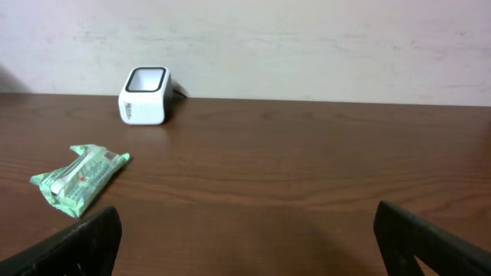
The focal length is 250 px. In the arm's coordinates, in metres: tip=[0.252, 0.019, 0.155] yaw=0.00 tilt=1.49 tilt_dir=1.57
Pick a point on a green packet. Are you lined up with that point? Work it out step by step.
Green packet: at (70, 185)
Spot straight below the gripper: below the image
Error right in the image ≈ -0.208 m
Error up in the image ≈ 0.163 m
Image right, in the arm's axes = (cos(yaw), sin(yaw)) = (cos(0.00), sin(0.00)) = (1.000, 0.000)
Image up, in the arm's axes = (-sin(yaw), cos(yaw)) = (0.000, 1.000)
Move = error right * image right + error up * image up = -0.208 * (1.000, 0.000) + 0.163 * (0.000, 1.000) = (-0.208, 0.163) m
Target = tip + move = (0.252, 0.019) + (-0.208, 0.163) = (0.044, 0.182) m
Length of the move = sqrt((-0.208)^2 + 0.163^2) = 0.264 m
Lined up (within 0.02 m)? 0.264 >= 0.02, so no
